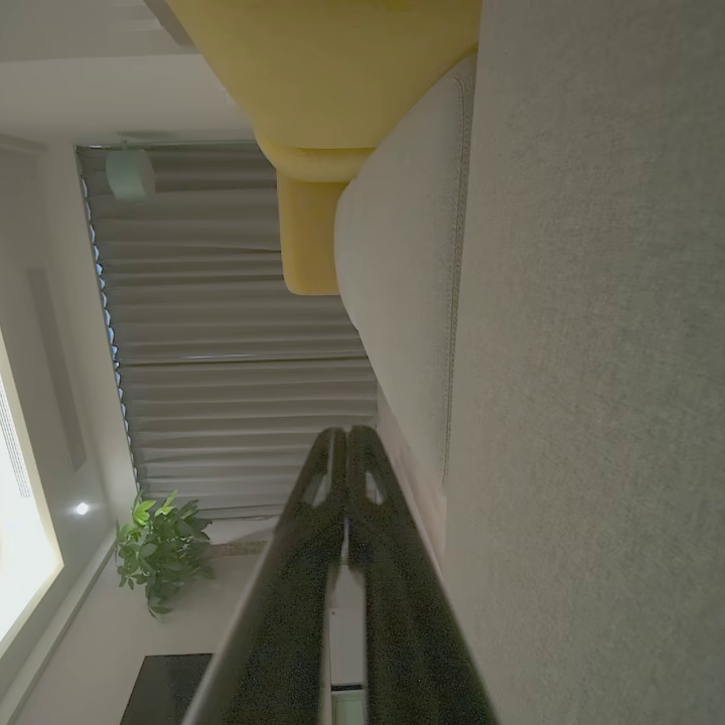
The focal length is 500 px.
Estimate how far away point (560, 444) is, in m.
0.224
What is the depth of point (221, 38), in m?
0.565
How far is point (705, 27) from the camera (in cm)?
13.6
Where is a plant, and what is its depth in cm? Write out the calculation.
Location: (160, 548)
Endpoints: (160, 501), (167, 612)
Size in pixels = √((167 - 160)² + (612 - 501)²) = 111 px
Physical size ≈ 76.0 cm
Depth = focal length × physical size / size in pixels = 500 × 76.0 / 111 = 342.3 cm
